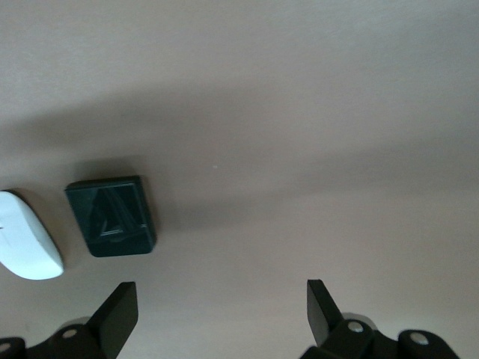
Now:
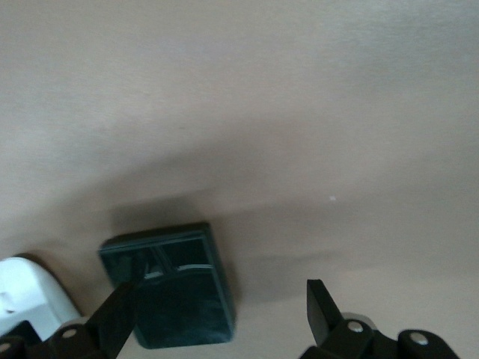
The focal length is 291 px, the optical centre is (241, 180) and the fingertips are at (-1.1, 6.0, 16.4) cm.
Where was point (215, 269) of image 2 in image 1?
[141, 206]
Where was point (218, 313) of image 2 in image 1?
[143, 233]
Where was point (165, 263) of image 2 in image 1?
[117, 203]
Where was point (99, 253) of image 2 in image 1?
[65, 192]
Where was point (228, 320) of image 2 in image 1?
[149, 238]
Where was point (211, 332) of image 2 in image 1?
[137, 246]
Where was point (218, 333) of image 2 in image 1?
[142, 246]
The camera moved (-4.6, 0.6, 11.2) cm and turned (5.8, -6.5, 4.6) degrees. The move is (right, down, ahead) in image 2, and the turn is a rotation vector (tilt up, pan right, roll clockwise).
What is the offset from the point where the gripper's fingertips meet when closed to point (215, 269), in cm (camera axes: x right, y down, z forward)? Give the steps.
Same point in image 1: (141, 206)
Lens distortion: small
With the camera's turn undone = (141, 206) rotated by (-5.8, 6.5, -4.6) degrees = (179, 241)
Parallax in x = 179 - 215 = -36 px
Pixels from centre = 179 - 241 = -62 px
Depth = (focal length × move right - pixels from centre × move ahead) / parallax = (291 × (-4.6) - (-62) × 11.2) / (-36) = (-1338.6 - (-694.4)) / (-36) = -644.2 / (-36) = 17.9 cm
Right of the camera = (x - centre x) × depth / focal length = (215 - 241) × 17.9 / 291 = -1.6 cm
Down from the camera = (y - centre y) × depth / focal length = (269 - 180) × 17.9 / 291 = 5.5 cm
From the fingertips = (right, down, depth) - fingertips = (-1.6, 5.5, 17.9) - (-1.1, 6.0, 16.4) = (-0.5, -0.5, 1.5) cm
Would closing now pinch that exact spot? no
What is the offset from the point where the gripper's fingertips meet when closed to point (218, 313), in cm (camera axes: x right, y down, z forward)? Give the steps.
Same point in image 1: (143, 233)
Lens distortion: small
With the camera's turn undone = (143, 233) rotated by (-5.8, 6.5, -4.6) degrees = (182, 268)
Parallax in y = 268 - 313 = -45 px
Pixels from centre = 268 - 180 = 88 px
Depth = (focal length × move down - pixels from centre × move ahead) / parallax = (291 × 0.6 - 88 × 11.2) / (-45) = (174.6 - 985.6) / (-45) = -811 / (-45) = 18.0 cm
Right of the camera = (x - centre x) × depth / focal length = (218 - 241) × 18.0 / 291 = -1.4 cm
Down from the camera = (y - centre y) × depth / focal length = (313 - 180) × 18.0 / 291 = 8.2 cm
From the fingertips = (right, down, depth) - fingertips = (-1.4, 8.2, 18.0) - (-1.1, 6.0, 16.4) = (-0.3, 2.2, 1.6) cm
Would closing now pinch that exact spot? no
